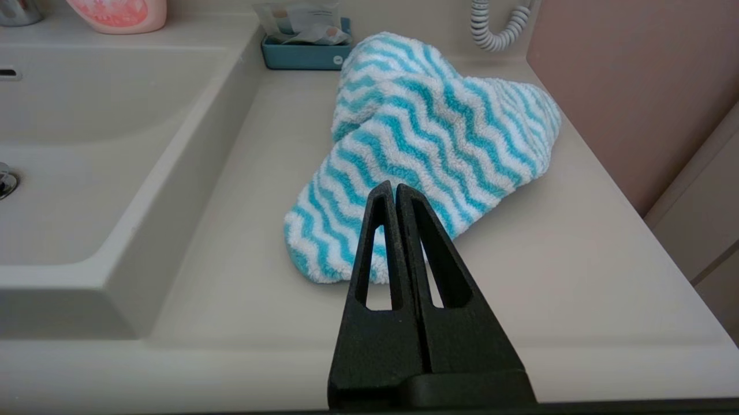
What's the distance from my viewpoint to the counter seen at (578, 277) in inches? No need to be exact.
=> 11 in.
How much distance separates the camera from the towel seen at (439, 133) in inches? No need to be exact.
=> 10 in.
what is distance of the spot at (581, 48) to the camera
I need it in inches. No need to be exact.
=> 20 in.
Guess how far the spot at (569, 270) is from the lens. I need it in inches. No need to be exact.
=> 11 in.
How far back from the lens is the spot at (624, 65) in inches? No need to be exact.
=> 20 in.
